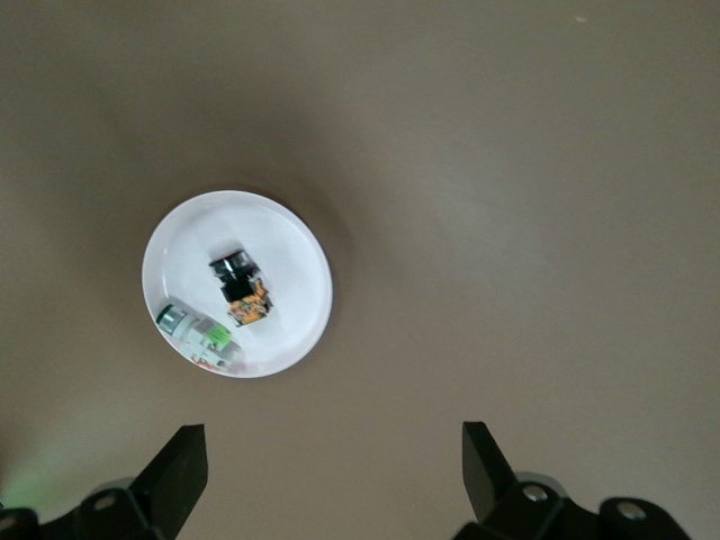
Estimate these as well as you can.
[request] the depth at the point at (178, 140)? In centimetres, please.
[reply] The depth is 40.1 centimetres.
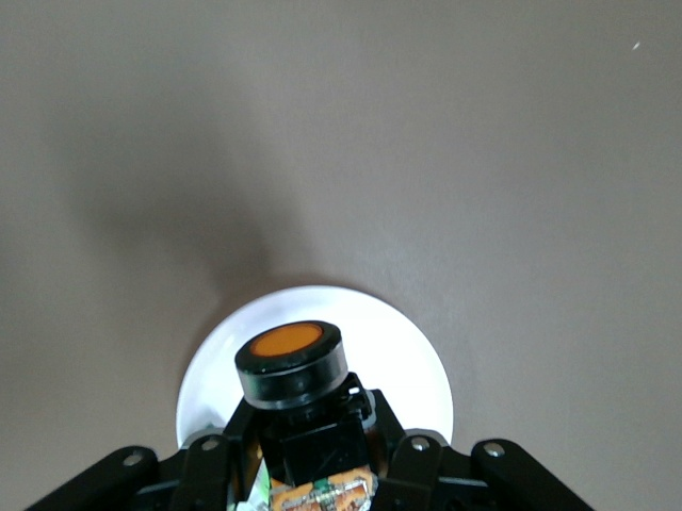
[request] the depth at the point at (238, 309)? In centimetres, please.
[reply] The depth is 28.1 centimetres.
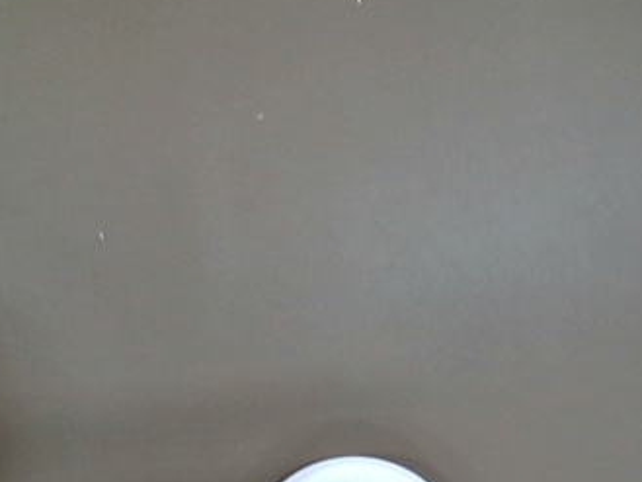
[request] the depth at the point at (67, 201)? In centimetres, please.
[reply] The depth is 65.6 centimetres.
